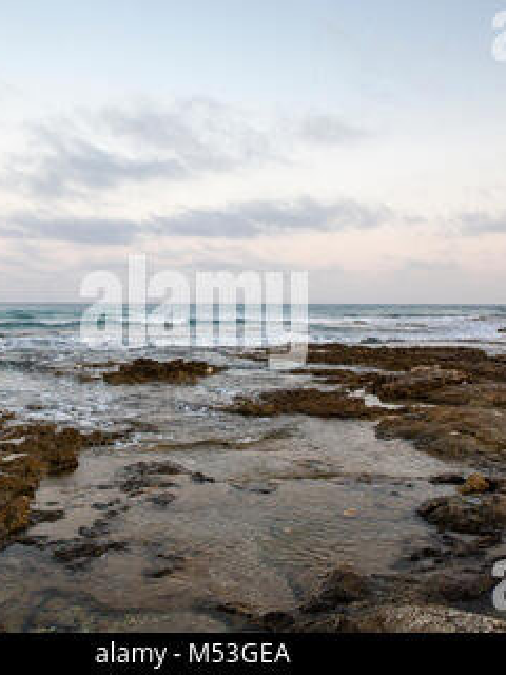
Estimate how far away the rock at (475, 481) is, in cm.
561.7
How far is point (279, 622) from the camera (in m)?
3.162
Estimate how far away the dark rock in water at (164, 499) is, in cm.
550.0
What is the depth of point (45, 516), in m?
5.059
